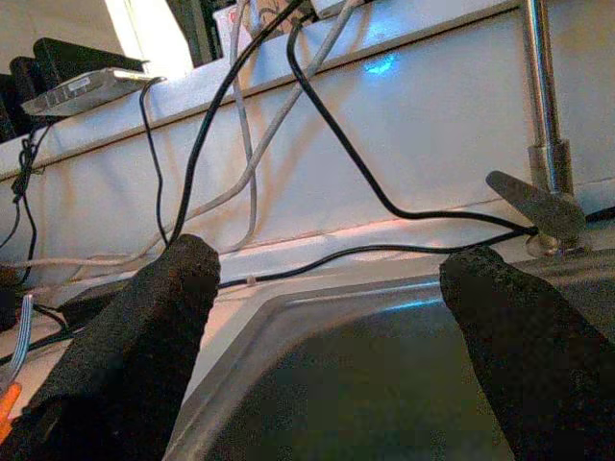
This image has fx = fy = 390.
For the spot at [422, 300] versus the spot at [54, 284], the deeper object is the spot at [54, 284].
The spot at [16, 260] lies at a distance from the spot at [405, 410] of about 57.5 centimeters.
The camera sees the spot at [118, 298] at a depth of 7.6 centimeters.
The depth at the spot at [125, 117] is 42.2 centimeters.
The spot at [16, 260] appears at a camera distance of 56.3 centimeters.
The estimated depth of the spot at [578, 198] from the camera is 34.5 centimeters.
As the crow flies, the spot at [54, 284] to the spot at [125, 117] is 28.3 centimeters.
The camera sees the spot at [405, 410] at a depth of 31.1 centimeters.
